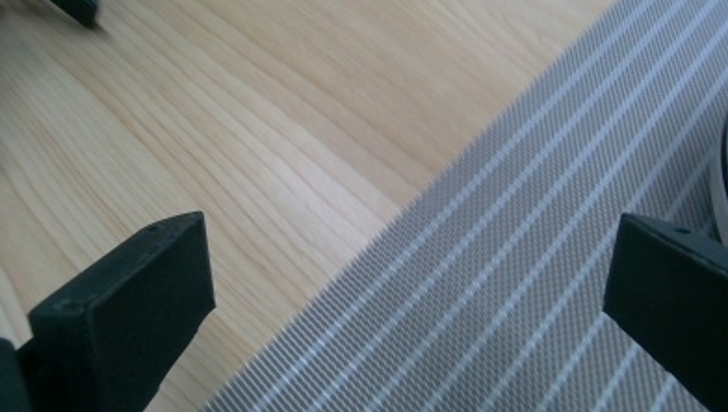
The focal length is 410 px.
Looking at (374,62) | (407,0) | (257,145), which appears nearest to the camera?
(257,145)

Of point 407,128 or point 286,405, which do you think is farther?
point 407,128

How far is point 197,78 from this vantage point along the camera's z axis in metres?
0.193

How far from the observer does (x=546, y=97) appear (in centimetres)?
18.2

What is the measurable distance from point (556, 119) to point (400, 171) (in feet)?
0.245

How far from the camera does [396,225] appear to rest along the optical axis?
154 mm

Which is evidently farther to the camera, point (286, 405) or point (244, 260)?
point (244, 260)

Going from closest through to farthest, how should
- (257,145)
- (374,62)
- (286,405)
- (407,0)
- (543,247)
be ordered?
(286,405)
(543,247)
(257,145)
(374,62)
(407,0)

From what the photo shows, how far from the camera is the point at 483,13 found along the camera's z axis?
0.687 feet

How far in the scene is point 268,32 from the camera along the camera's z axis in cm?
20.7

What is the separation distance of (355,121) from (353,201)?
0.131 ft

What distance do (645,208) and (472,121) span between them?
0.249 ft

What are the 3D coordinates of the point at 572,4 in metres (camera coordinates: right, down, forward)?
(0.112, -0.108, 0.212)

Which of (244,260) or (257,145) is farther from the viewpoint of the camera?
(257,145)

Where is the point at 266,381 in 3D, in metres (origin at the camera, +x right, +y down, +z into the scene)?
(-0.031, 0.056, 0.129)

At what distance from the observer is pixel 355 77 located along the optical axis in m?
0.190

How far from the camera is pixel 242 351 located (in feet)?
0.439

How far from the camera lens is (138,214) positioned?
15.9 centimetres

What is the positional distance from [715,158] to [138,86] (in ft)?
0.776

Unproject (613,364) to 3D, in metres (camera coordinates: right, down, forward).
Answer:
(0.081, 0.051, 0.129)

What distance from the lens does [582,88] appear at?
18.4 cm

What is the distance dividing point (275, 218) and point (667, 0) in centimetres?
23.6

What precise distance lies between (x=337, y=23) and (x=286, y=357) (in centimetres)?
16.4
